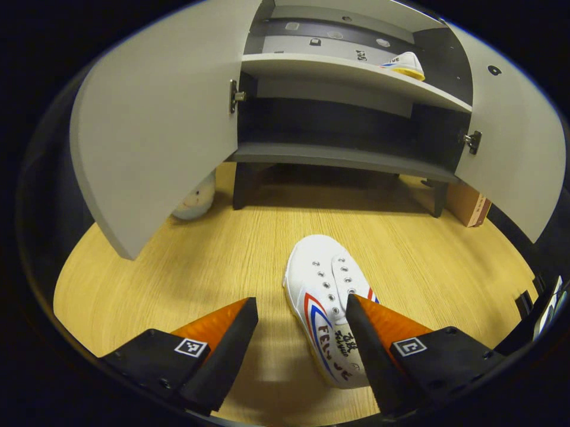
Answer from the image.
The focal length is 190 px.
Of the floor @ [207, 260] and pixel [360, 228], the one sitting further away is pixel [360, 228].
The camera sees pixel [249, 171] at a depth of 331 mm.
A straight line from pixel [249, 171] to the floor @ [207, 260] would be 187 mm long.
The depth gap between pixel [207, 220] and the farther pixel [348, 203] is 64 mm.
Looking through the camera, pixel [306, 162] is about 266 mm away.
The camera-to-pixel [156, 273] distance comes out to 226 mm.
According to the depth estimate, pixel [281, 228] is 327 mm from the camera.
